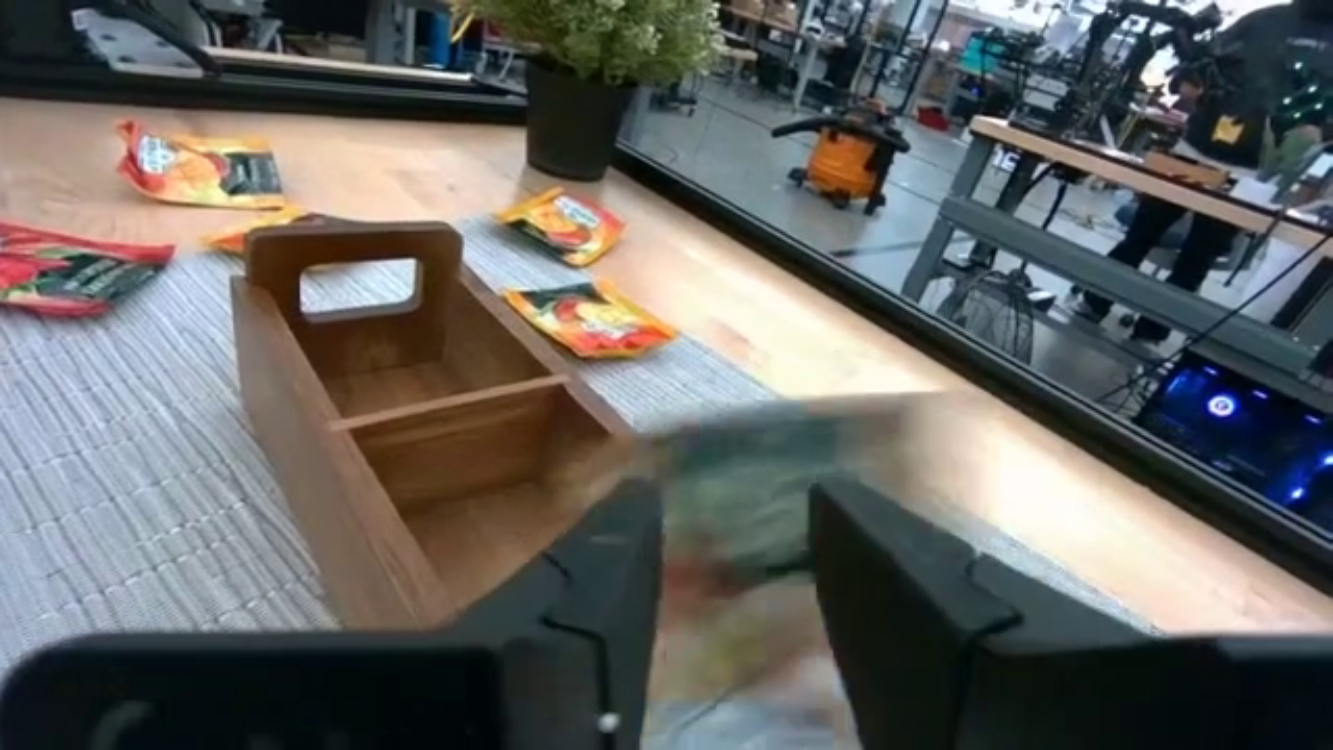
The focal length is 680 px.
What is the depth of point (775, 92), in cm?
514.9
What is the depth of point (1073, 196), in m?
2.721
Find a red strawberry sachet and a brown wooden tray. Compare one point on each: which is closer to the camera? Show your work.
Red strawberry sachet: pixel (67, 273), depth ≈ 26.1 cm
Brown wooden tray: pixel (428, 419), depth ≈ 18.4 cm
Compare the depths: 18.4 < 26.1
Closer to the camera: brown wooden tray
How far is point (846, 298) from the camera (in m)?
0.458
